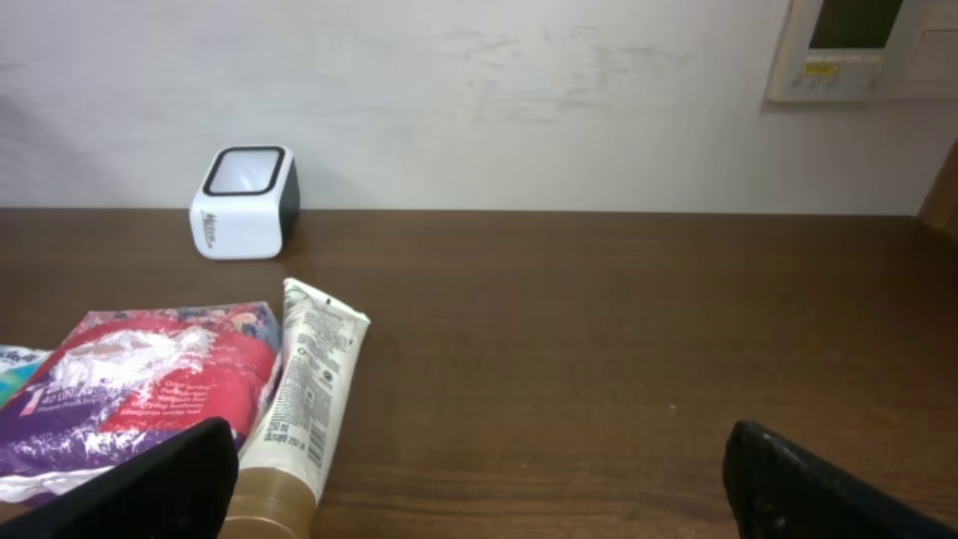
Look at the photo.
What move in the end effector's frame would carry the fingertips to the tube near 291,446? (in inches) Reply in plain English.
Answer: In the end effector's own frame, reaching the tube near 291,446 takes a move of 4 inches to the left, 4 inches down and 4 inches forward.
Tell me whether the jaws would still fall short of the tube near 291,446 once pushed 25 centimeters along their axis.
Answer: nope
